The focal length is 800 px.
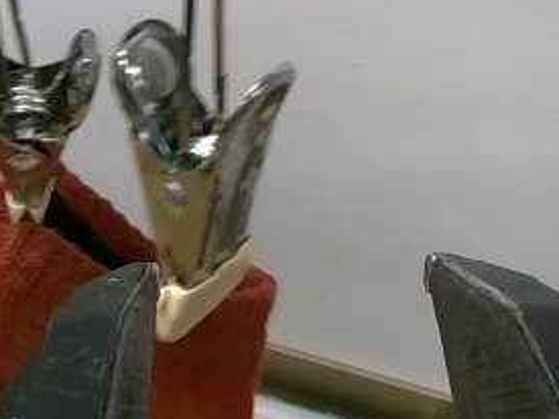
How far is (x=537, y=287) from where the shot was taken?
0.289 ft

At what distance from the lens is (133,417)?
0.074 metres

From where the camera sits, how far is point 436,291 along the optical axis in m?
0.108

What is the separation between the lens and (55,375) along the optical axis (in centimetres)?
7.1

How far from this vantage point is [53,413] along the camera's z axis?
6.7 cm

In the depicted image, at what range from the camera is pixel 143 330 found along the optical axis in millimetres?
85

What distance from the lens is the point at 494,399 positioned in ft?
0.275
